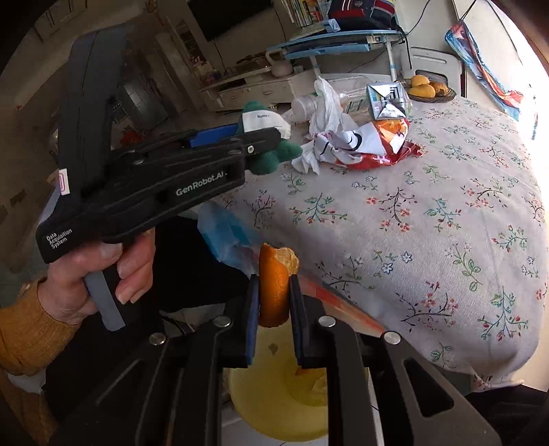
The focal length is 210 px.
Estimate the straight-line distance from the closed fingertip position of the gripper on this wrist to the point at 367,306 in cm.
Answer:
9.3

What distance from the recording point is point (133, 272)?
12.3 centimetres

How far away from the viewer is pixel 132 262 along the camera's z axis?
0.119 meters

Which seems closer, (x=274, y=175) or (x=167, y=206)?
(x=167, y=206)

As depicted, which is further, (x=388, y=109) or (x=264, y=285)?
(x=388, y=109)

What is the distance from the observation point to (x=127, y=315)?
13.0 centimetres

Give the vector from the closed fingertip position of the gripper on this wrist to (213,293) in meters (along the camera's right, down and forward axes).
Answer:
(-0.133, 0.097, 0.295)

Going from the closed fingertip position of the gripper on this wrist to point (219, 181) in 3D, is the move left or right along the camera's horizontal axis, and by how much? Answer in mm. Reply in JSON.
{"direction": "left", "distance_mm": 28}

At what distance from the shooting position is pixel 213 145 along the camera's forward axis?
10.5 cm

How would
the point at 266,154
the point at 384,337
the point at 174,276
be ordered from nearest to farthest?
the point at 384,337
the point at 266,154
the point at 174,276

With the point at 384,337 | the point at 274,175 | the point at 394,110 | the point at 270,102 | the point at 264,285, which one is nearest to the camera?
the point at 384,337

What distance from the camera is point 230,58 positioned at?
5.920 feet

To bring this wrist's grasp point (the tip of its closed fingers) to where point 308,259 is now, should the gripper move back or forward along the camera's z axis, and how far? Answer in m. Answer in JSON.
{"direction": "forward", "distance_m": 0.069}

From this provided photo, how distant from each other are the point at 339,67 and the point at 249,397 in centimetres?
181.2

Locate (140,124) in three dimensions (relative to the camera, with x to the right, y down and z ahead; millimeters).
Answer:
(-2940, -2335, 3511)

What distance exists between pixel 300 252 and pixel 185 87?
4140 mm

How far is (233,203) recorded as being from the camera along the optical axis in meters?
0.289

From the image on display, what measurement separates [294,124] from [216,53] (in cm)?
260.9

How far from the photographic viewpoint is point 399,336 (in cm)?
6.5

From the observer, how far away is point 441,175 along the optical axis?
0.172m

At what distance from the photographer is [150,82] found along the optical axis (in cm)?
320.5

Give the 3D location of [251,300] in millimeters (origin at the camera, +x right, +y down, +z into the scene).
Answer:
(-10, 31, 91)

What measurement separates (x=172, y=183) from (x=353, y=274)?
146 millimetres

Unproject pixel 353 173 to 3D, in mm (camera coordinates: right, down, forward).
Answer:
(87, -63, 219)

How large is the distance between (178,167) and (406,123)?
0.257 m

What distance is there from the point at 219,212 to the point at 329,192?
238mm

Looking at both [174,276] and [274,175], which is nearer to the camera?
[274,175]
